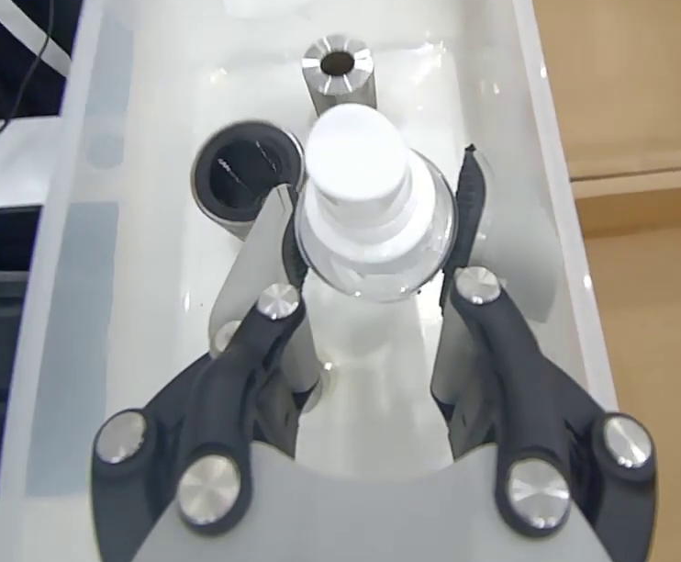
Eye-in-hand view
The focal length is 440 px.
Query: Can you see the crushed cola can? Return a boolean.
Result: false
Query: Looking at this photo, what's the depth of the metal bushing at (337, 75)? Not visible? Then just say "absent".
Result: 22 centimetres
